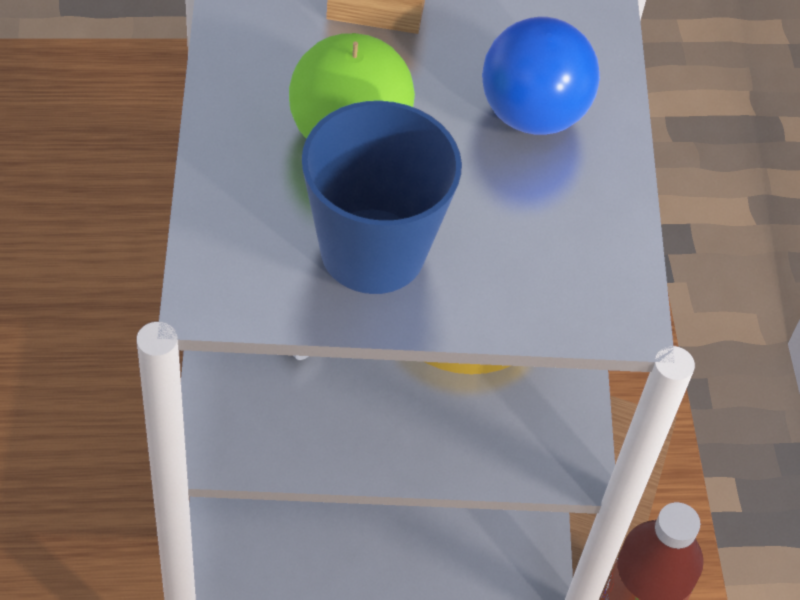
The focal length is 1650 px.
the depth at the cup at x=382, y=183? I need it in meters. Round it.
0.90 m

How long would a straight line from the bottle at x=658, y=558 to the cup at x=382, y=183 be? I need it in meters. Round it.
0.44 m

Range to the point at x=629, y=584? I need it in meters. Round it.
1.22 m

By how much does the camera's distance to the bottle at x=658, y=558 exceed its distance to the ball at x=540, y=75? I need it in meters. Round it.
0.29 m

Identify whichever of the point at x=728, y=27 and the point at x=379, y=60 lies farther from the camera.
The point at x=728, y=27

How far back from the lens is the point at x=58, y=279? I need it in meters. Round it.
1.49 m

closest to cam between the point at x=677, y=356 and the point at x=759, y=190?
The point at x=677, y=356

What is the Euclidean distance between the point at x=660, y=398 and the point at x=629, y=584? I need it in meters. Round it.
0.37 m

